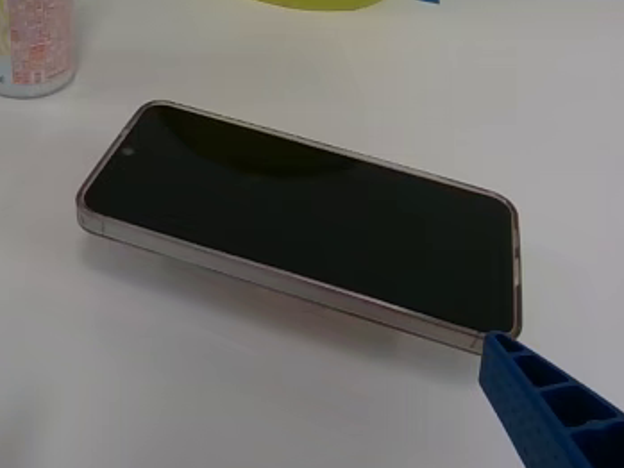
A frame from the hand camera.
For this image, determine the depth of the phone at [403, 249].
0.258 meters
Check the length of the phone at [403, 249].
0.162 meters
